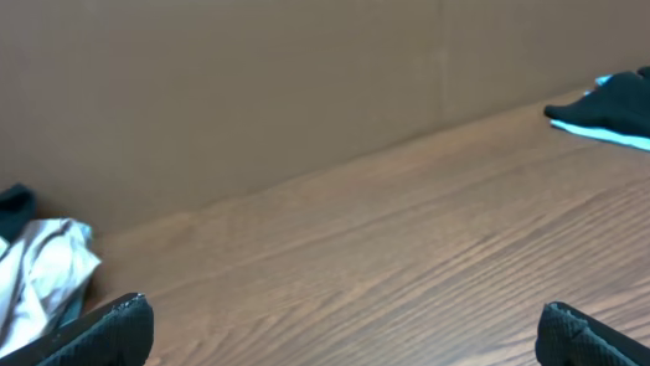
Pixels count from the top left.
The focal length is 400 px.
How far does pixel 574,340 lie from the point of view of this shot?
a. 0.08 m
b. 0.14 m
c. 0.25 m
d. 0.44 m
a. 0.08 m
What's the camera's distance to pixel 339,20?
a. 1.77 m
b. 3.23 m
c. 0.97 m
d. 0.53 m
d. 0.53 m
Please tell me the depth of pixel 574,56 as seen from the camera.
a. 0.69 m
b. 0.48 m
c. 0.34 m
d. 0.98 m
a. 0.69 m
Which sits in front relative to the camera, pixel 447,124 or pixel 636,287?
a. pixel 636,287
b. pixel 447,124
a. pixel 636,287
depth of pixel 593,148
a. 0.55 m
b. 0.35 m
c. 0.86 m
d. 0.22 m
a. 0.55 m
